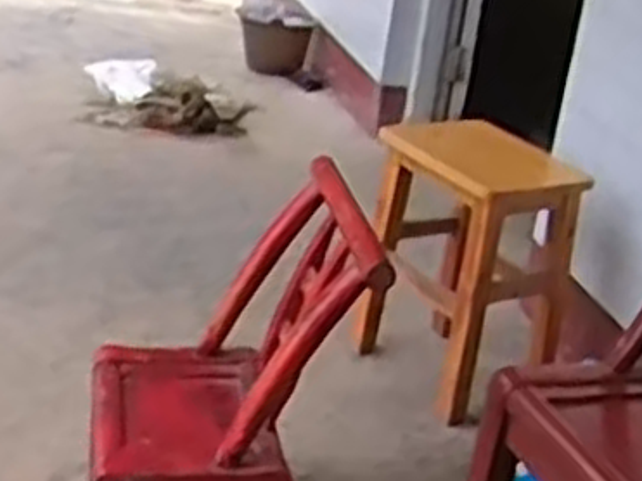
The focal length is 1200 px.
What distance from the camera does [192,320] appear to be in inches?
90.22

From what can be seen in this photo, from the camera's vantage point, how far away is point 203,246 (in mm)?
2291

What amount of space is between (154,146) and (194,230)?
1.588 feet

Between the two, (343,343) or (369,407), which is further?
(343,343)

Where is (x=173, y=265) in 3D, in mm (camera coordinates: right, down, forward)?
(-276, 48, 2290)

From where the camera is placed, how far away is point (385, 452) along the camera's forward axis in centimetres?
178.3

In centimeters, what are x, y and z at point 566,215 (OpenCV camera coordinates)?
(37.8, -3.9, 182.6)

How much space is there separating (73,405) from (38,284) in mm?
369

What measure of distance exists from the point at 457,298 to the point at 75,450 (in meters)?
0.616

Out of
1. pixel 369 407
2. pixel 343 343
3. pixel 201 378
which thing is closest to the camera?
pixel 201 378

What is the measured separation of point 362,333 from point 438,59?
110.7 centimetres

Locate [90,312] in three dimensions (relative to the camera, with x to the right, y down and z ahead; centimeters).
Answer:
(-41.4, 13.1, 220.2)

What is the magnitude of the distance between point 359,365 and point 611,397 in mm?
748

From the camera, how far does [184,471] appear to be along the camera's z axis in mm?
1403

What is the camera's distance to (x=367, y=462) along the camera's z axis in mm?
1794

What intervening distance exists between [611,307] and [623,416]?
570 mm

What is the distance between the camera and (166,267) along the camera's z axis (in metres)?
2.292

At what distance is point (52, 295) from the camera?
85.29 inches

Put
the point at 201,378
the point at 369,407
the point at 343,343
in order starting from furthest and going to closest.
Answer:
the point at 343,343 > the point at 369,407 > the point at 201,378

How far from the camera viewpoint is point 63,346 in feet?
6.649

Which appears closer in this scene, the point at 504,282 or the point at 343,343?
the point at 504,282

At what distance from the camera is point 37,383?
1900 mm

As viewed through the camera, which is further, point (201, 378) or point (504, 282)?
point (504, 282)
